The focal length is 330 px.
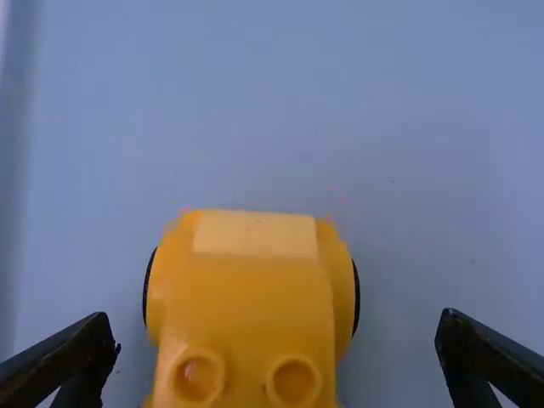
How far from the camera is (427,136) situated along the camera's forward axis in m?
0.147

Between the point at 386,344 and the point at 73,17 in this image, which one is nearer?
the point at 386,344

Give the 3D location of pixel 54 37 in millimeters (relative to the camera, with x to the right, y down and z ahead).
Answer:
(-100, -78, 152)

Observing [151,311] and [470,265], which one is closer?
[151,311]

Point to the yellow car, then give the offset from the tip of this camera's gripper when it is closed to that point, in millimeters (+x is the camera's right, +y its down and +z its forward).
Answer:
(247,293), offset (-6, -16, -21)

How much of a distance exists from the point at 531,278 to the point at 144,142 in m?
0.167

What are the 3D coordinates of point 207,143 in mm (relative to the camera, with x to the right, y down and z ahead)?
(-27, -27, 140)

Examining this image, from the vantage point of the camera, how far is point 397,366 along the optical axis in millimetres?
120

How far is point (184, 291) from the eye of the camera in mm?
75

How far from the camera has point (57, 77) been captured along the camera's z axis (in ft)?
0.478

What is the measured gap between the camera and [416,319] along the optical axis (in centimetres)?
12.5

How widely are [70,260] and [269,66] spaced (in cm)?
11.6

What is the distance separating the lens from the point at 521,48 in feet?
0.540

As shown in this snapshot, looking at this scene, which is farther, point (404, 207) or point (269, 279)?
point (404, 207)

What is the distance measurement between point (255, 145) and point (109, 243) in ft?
0.227

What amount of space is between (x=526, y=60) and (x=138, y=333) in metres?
0.213

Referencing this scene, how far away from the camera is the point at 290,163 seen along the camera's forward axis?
0.458 feet

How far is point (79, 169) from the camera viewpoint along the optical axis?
13.4cm
